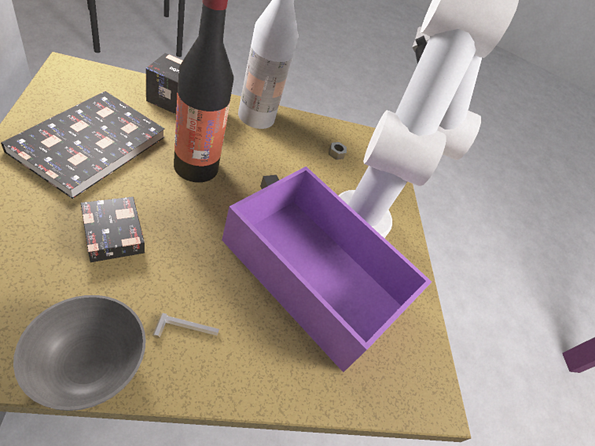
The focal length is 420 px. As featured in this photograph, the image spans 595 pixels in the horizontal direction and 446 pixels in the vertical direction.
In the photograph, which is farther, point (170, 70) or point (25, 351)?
point (170, 70)

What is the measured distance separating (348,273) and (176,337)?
28.0 centimetres

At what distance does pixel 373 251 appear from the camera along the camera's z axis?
646 mm

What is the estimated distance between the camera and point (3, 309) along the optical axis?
0.503 metres

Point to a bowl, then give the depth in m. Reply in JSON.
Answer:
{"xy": [79, 352], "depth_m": 0.492}

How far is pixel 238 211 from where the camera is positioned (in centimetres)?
58.3

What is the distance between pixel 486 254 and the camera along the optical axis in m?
1.851

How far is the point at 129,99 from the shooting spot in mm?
785

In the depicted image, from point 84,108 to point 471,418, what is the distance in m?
1.406

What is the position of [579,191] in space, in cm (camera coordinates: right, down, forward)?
(162.9, -18.3, 238.2)

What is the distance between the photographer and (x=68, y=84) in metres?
0.766

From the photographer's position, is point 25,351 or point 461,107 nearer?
point 25,351

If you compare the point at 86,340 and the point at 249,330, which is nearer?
the point at 86,340

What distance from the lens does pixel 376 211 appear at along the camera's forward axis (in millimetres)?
669

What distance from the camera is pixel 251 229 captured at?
57.0cm

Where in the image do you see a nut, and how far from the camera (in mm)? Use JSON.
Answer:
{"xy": [337, 151], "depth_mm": 829}

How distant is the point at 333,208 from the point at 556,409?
4.434ft

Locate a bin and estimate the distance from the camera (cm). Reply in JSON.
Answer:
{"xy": [325, 261], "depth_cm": 67.0}

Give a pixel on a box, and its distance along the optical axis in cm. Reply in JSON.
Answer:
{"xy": [112, 228], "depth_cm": 57.7}

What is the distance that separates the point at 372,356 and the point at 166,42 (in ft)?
6.922

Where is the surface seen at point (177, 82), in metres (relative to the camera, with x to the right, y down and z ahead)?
(-0.213, -0.250, 0.740)
